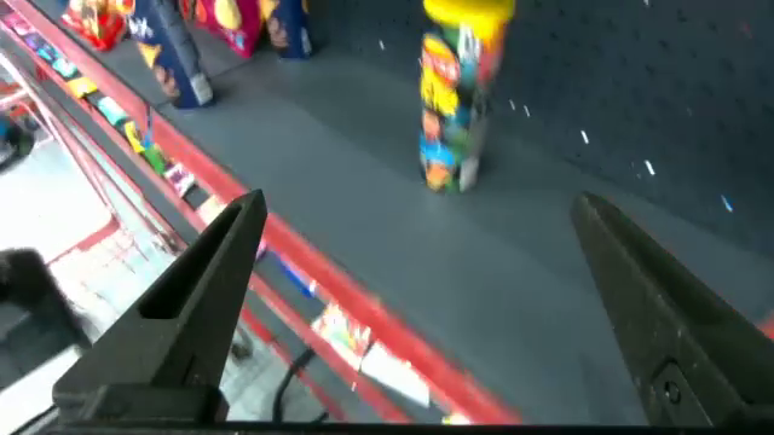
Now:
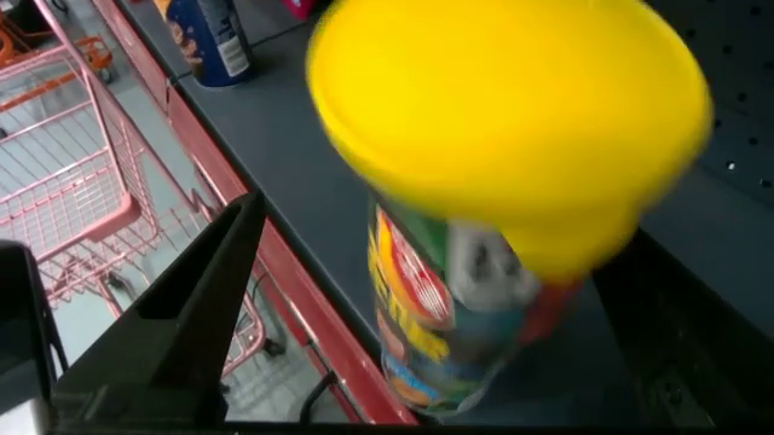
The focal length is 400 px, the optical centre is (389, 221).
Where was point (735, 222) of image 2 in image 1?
[527, 159]
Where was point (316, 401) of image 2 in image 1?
[286, 391]
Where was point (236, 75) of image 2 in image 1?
[205, 100]
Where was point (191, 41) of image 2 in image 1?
[171, 79]
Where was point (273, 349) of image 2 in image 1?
[241, 353]
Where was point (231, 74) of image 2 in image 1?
[201, 99]
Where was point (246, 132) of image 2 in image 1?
[218, 138]
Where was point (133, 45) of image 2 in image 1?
[111, 85]
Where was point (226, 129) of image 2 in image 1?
[203, 138]
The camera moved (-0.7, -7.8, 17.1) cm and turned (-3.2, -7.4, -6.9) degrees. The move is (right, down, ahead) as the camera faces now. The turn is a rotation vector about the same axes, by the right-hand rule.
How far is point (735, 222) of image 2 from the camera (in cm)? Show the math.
In image 1: (527, 159)
Lens distortion: small
Without the rotation = (527, 159) rotated by (3.2, 7.4, 6.9) degrees = (598, 153)
Disparity in x = 598 - 735 = -137 px
Pixels from centre = 598 - 389 = 209 px
Depth = (focal length * move right - pixels from centre * move ahead) / disparity = (400 * (-0.7) - 209 * 17.1) / (-137) = (-280 - 3573.9) / (-137) = -3853.9 / (-137) = 28.1 cm
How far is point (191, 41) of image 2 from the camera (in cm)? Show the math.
In image 1: (171, 79)
Lens distortion: small
Without the rotation = (171, 79) rotated by (3.2, 7.4, 6.9) degrees = (249, 41)
Disparity in x = 249 - 191 = 58 px
Pixels from centre = 249 - 389 = -140 px
Depth = (focal length * move right - pixels from centre * move ahead) / disparity = (400 * (-0.7) - (-140) * 17.1) / 58 = (-280 - (-2394)) / 58 = 2114 / 58 = 36.4 cm
